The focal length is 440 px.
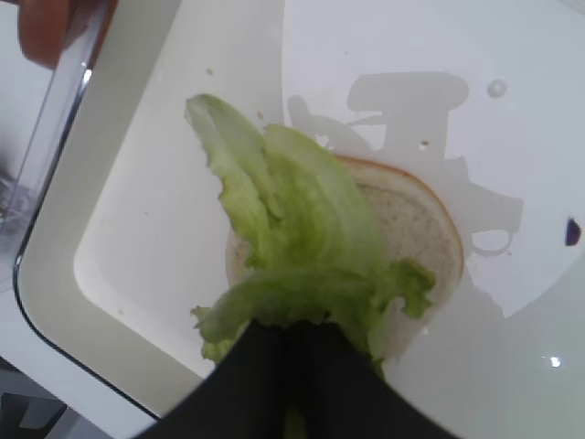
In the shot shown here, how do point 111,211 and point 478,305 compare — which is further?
point 111,211

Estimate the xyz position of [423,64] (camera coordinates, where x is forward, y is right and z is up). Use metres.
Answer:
(0.157, 0.045, 0.049)

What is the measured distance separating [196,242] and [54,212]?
0.060 m

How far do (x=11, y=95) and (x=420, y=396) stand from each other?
0.688 feet

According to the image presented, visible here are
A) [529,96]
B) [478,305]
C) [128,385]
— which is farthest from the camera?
[128,385]

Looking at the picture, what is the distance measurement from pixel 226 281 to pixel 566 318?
134 mm

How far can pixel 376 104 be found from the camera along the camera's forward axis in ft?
0.537

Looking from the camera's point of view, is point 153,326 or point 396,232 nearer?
point 396,232

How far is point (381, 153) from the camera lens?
0.167 meters

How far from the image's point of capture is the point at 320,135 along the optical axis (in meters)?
0.171

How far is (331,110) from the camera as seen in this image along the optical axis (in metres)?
0.168

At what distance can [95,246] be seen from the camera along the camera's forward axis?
20.8 cm

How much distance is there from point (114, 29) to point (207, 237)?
8.7 cm

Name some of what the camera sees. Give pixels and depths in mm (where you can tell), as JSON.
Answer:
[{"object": "lettuce", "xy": [292, 257]}, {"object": "tray", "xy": [184, 137], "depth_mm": 185}]

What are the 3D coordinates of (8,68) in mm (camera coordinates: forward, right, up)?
(197, -125, 60)

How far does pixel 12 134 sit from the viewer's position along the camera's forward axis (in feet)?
0.672

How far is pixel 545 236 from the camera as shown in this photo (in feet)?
0.527

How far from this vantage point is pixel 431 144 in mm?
162
